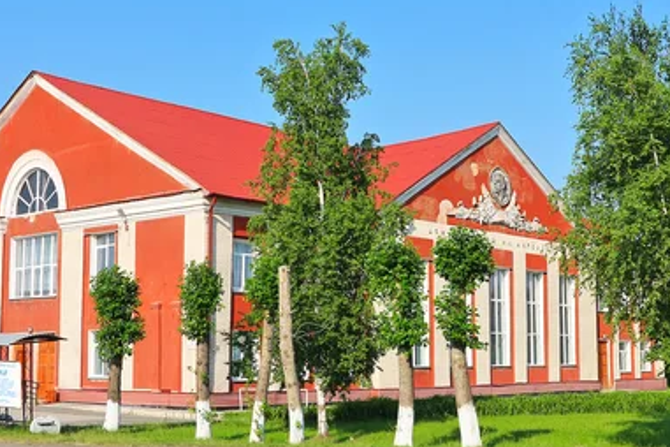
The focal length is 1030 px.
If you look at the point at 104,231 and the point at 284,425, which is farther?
the point at 104,231

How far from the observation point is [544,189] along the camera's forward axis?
43158mm

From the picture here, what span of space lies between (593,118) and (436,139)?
69.3 feet

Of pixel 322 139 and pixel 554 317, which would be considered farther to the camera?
pixel 554 317

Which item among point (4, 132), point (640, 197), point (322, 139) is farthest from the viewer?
point (4, 132)

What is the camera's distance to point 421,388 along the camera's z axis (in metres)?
36.4

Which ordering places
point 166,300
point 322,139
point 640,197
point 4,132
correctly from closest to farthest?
point 640,197 → point 322,139 → point 166,300 → point 4,132

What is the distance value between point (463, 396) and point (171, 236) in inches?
558

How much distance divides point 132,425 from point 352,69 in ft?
39.1

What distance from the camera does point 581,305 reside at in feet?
146

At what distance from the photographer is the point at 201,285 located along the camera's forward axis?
25638 mm

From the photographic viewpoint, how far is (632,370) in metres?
47.9

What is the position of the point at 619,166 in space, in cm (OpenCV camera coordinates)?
(582, -117, 2096)

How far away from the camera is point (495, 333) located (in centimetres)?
4027

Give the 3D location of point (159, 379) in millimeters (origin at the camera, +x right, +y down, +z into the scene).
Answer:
(-5478, 4853, 32314)

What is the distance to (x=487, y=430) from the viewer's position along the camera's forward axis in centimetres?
2656

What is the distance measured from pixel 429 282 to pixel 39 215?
1423cm

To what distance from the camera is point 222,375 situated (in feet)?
104

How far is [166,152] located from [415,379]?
11.5m

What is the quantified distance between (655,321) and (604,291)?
1.25 metres

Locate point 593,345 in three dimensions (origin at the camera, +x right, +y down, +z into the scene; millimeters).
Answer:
(11295, 5341, 44781)

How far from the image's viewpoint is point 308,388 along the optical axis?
109 feet

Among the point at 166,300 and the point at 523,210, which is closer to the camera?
the point at 166,300
